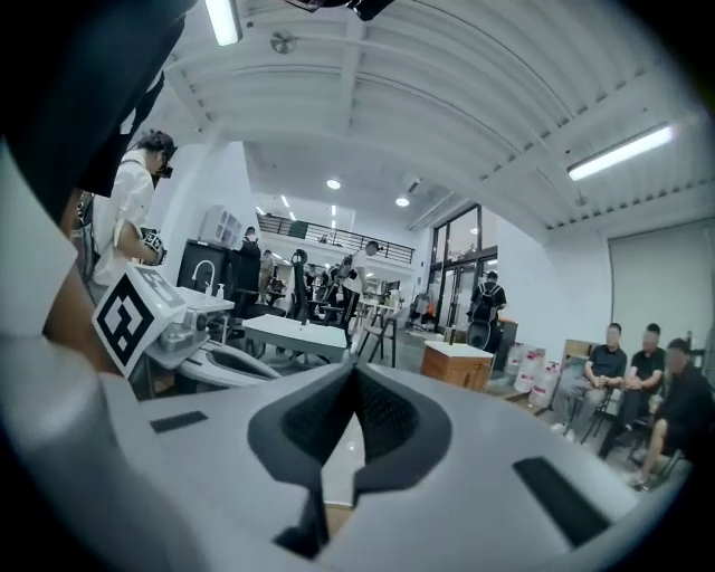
1. Which one is closer to the lens, the spot at [419, 311] or the spot at [229, 307], in this image?
The spot at [229, 307].
2. Which one is closer to the lens, the spot at [254, 158] or the spot at [504, 186], in this image?
The spot at [504, 186].
3. Which one is closer to the lens, the spot at [264, 359] or the spot at [242, 237], in this image?
The spot at [264, 359].
4. How far is the spot at [514, 269] to the spot at [264, 359] in m?
4.55 meters.
5. Any idea how far the spot at [419, 311] is from the spot at [242, 237] in m?
6.19 meters.
6. Estimate the distance between the camera and the spot at [514, 269]. [m]
2.82 meters.
7. Report the point-to-point distance between the spot at [254, 158] and the spot at [504, 186]. [m]
8.12 meters.
